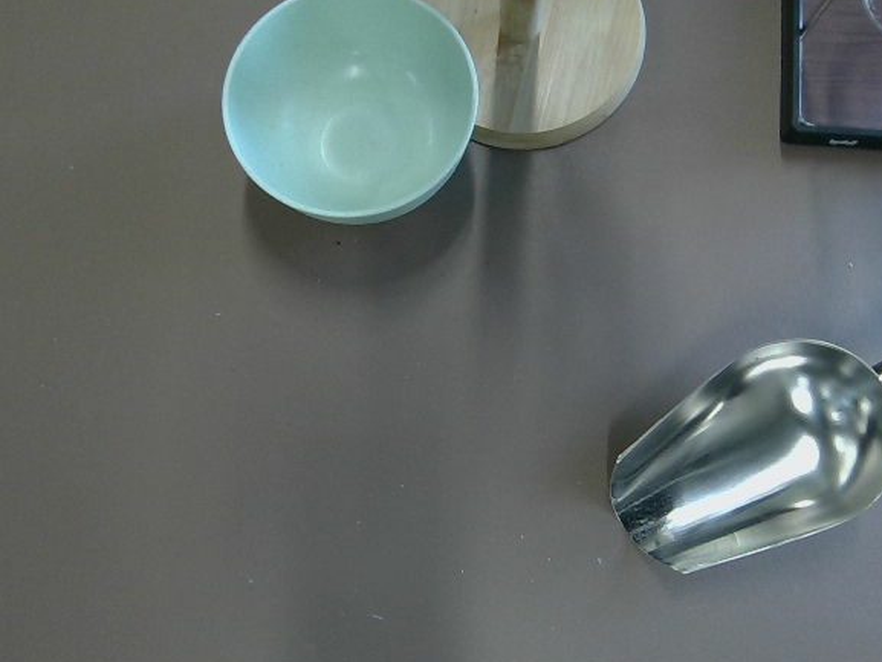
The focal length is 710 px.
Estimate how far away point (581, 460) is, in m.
0.396
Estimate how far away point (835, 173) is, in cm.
42.3
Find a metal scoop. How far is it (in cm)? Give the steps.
Pixel: (780, 450)
Edge pixels: (774, 344), (834, 524)
Size in pixels = √((834 − 774)² + (524 − 344)²) = 190 px
Physical size ≈ 9.5 cm
Depth = focal length × physical size / size in pixels = 710 × 9.5 / 190 = 35.5 cm
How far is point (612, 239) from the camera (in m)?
0.417
